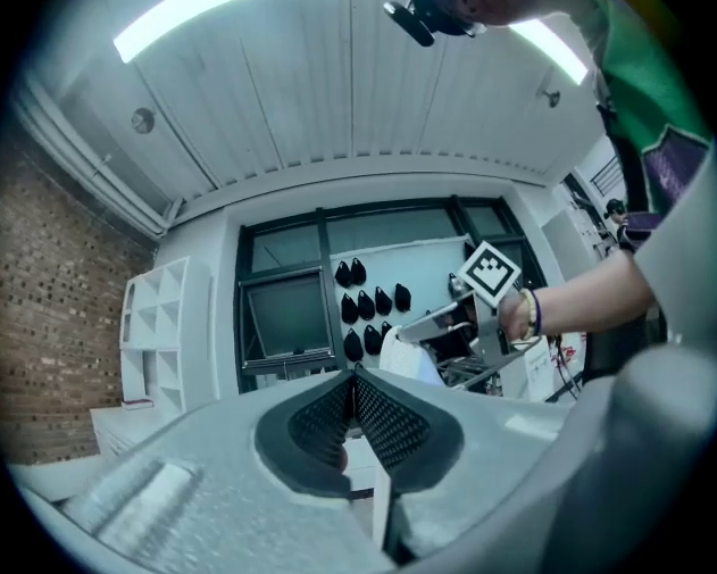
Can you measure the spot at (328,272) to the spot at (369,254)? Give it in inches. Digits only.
18.8
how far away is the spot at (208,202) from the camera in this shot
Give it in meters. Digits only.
1.425
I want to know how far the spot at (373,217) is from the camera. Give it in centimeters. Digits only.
197.9
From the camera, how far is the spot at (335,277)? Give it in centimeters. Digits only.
160.4
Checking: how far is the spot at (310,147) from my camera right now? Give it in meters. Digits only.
1.358
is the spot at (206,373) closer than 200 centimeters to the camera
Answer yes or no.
Yes
